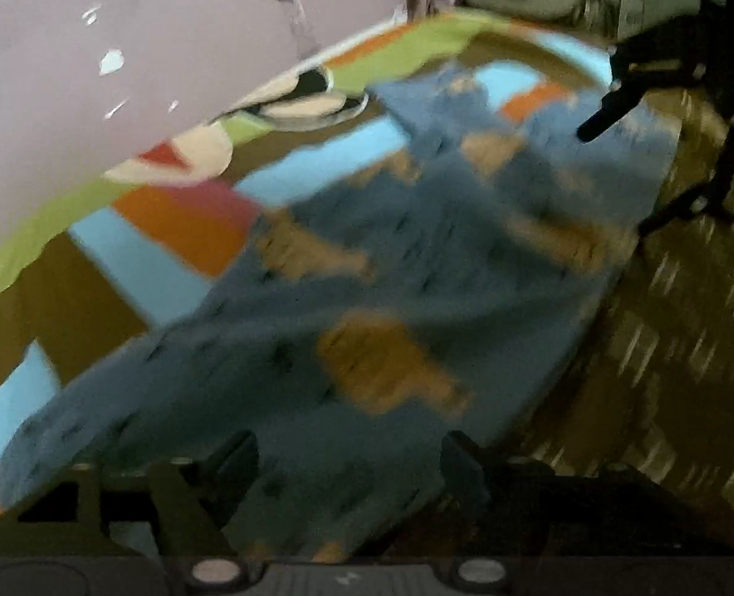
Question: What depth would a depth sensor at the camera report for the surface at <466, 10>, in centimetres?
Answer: 73

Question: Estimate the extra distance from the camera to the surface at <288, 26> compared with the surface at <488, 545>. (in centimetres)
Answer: 47

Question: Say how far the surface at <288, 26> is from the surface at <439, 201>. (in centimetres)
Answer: 41

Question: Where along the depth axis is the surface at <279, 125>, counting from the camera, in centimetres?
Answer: 43

